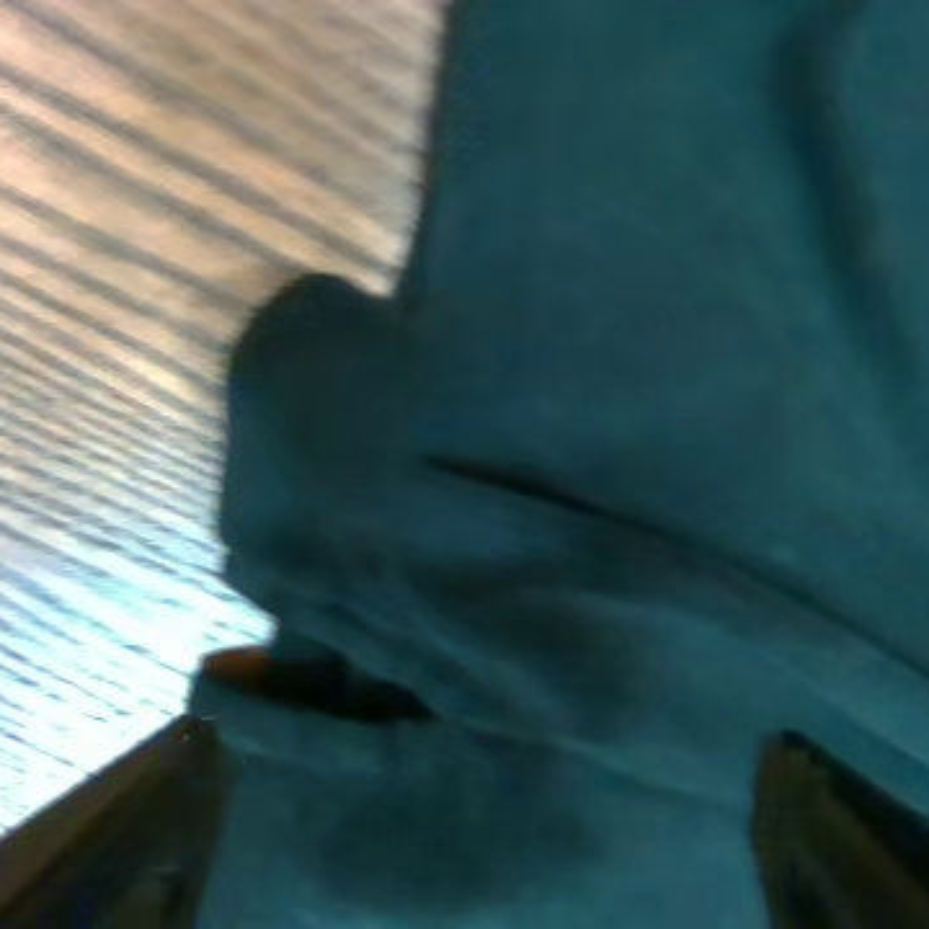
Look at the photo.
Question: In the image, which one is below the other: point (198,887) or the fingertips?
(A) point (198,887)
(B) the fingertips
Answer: A

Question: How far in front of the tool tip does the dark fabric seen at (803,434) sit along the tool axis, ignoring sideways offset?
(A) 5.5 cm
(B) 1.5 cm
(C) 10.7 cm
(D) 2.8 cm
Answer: A

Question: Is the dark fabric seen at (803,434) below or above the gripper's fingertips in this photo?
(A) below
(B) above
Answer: B

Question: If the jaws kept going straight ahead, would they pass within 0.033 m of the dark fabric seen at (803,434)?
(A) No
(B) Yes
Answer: A

